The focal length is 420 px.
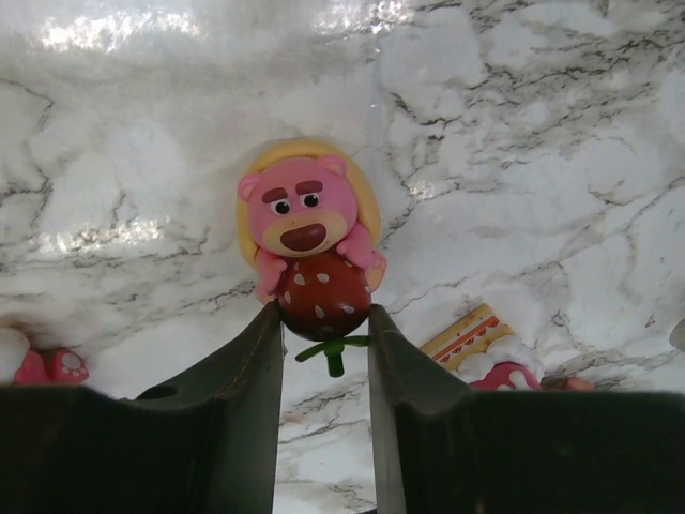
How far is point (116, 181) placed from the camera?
0.151m

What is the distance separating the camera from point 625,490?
2.9 centimetres

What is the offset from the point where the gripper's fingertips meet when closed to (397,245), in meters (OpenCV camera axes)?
(0.030, -0.026, 0.040)

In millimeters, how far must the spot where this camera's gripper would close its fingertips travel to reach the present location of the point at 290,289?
21

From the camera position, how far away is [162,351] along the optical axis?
18.4cm

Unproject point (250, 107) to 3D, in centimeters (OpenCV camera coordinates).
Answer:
(-3.4, -5.6, 15.1)

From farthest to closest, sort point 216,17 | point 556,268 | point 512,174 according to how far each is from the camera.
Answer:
1. point 556,268
2. point 512,174
3. point 216,17

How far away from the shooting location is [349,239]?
0.460 feet

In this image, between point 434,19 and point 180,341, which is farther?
point 180,341

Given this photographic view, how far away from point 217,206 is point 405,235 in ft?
0.266

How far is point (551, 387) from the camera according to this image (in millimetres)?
257

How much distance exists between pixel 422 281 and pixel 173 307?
4.42 inches

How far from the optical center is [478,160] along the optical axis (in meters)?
0.181

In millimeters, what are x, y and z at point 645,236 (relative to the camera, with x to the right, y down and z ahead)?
(162, -14, 223)

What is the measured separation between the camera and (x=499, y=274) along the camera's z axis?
21.1 cm

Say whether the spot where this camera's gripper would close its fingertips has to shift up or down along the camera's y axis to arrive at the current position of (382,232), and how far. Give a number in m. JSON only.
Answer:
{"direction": "up", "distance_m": 0.032}

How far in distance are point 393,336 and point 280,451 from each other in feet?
0.128

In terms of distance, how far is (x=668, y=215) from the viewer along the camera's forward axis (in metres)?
0.221

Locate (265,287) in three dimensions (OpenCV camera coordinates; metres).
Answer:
(-0.026, 0.008, 0.139)

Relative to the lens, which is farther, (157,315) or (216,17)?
(157,315)

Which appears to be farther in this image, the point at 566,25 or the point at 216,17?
the point at 566,25

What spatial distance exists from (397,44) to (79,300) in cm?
15.8

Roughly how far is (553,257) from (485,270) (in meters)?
0.039

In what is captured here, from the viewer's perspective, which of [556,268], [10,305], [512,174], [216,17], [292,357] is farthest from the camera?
[556,268]

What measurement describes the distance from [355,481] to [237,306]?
0.140 m

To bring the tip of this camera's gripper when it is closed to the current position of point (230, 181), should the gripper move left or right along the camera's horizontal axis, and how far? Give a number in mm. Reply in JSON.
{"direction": "left", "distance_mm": 38}

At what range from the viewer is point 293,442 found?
0.224m
